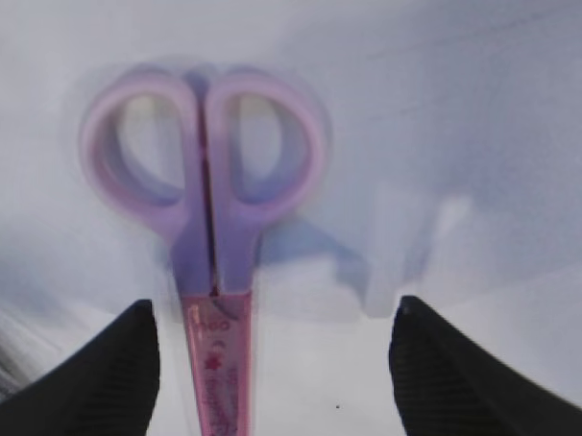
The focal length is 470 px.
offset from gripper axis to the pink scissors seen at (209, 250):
15 millimeters to the left, then 17 millimeters up
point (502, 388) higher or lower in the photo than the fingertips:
lower
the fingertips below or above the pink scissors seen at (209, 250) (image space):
below
